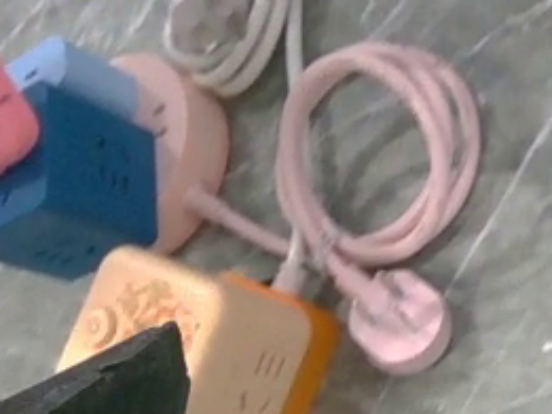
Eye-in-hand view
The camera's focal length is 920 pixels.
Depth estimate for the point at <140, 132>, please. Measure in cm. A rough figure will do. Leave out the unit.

43

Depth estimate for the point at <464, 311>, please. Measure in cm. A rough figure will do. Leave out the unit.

34

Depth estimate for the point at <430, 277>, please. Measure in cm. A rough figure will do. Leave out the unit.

36

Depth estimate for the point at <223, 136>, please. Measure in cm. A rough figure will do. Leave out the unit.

45

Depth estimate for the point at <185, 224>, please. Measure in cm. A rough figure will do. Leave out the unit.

44

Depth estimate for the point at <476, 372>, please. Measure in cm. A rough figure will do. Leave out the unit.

33

